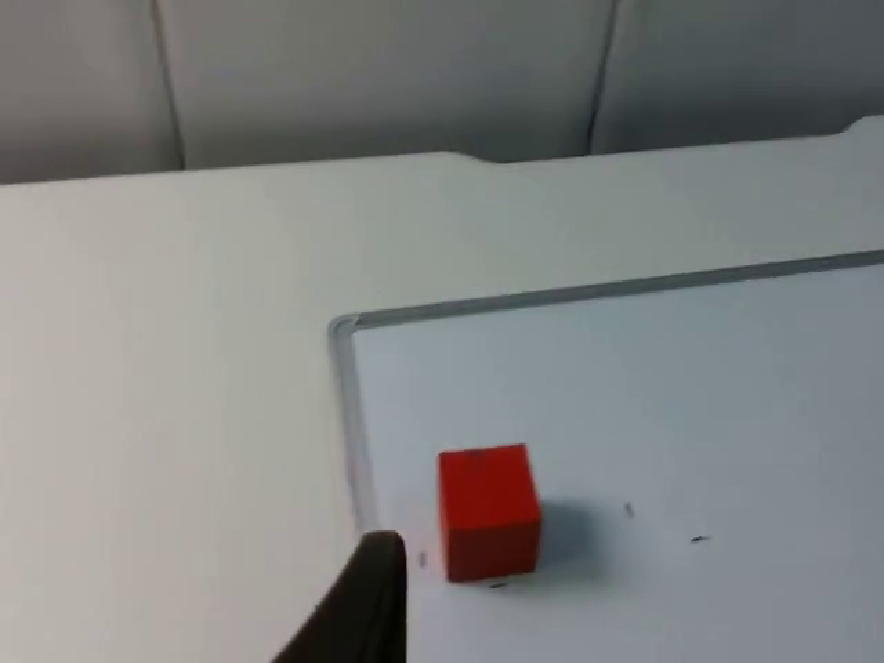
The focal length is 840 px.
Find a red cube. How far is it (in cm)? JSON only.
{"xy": [486, 510], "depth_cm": 43.1}
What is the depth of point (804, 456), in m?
0.529
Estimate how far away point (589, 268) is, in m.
0.669
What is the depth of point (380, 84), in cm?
79.2
